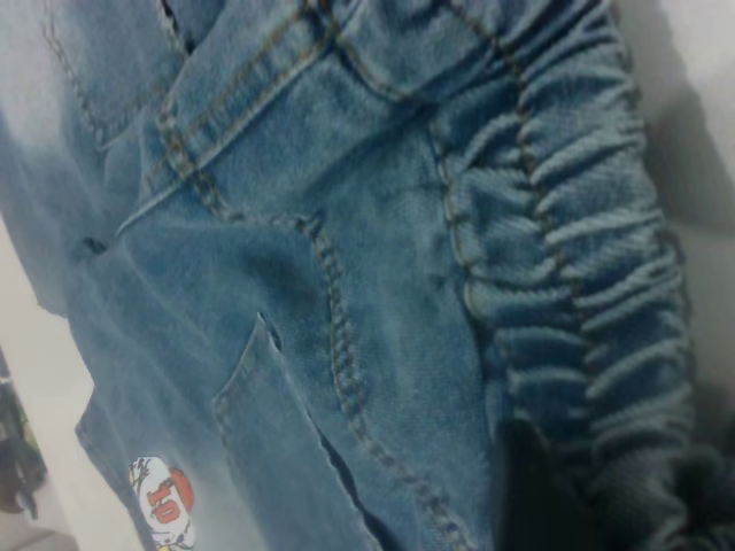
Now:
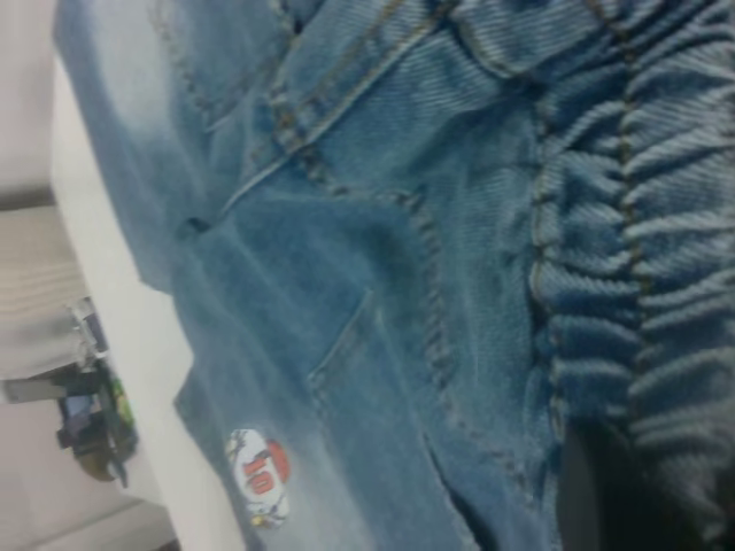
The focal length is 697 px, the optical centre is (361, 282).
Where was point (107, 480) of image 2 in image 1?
[15, 511]
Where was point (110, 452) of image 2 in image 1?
[19, 482]
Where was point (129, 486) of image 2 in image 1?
[38, 517]
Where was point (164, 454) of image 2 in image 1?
[70, 483]
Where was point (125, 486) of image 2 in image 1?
[35, 517]
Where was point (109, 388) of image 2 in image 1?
[16, 415]
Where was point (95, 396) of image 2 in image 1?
[1, 424]
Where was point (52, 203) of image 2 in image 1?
out of view
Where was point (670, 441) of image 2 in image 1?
moved
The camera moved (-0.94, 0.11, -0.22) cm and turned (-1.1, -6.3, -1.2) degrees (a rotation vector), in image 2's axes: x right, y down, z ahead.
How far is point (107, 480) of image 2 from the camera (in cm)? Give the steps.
Match in image 1: (15, 511)
Lens distortion: small
With the camera's turn undone = (15, 511) rotated by (1.1, 6.3, 1.2) degrees = (103, 480)
Parallax in x = 103 − 107 = -4 px, too small to triangulate
Depth by eye ≈ 263.7 cm
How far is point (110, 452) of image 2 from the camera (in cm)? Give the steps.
Match in image 1: (19, 482)
Lens distortion: small
With the camera's turn undone = (19, 482) rotated by (1.1, 6.3, 1.2) degrees = (107, 453)
Parallax in x = 107 − 110 = -3 px, too small to triangulate
Depth by eye ≈ 249.6 cm
